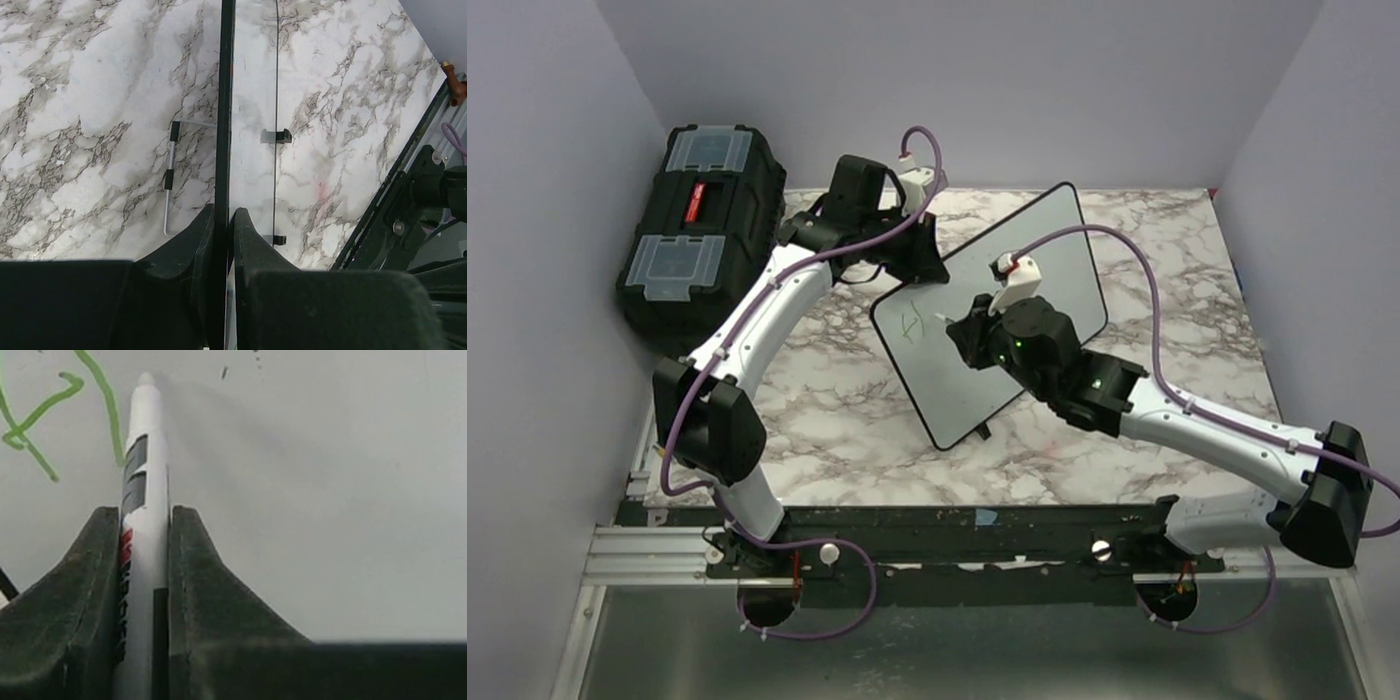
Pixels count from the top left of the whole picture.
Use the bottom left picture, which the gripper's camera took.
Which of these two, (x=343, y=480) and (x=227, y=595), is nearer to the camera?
(x=227, y=595)

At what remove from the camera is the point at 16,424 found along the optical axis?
20.0 cm

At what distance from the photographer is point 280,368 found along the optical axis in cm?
19.3

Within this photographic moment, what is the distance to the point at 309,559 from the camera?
0.803 feet

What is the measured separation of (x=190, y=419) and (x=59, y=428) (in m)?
0.040

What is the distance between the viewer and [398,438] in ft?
0.695

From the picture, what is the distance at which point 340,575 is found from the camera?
250 mm

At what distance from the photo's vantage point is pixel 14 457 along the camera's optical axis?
20.8cm

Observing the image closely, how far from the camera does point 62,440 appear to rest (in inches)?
8.08

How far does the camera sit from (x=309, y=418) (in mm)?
205

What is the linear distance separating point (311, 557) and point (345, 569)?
1.4 cm

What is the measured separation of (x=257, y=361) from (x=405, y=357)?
0.139 ft

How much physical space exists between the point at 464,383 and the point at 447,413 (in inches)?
0.42

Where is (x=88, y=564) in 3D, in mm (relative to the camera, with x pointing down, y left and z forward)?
(6, 23, 108)

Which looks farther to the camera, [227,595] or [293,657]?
[227,595]

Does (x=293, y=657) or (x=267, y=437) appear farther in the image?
(x=267, y=437)

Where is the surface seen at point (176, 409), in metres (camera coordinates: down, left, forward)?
(-0.035, 0.017, 0.200)

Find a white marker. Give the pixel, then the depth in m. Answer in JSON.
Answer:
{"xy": [144, 442], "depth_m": 0.152}
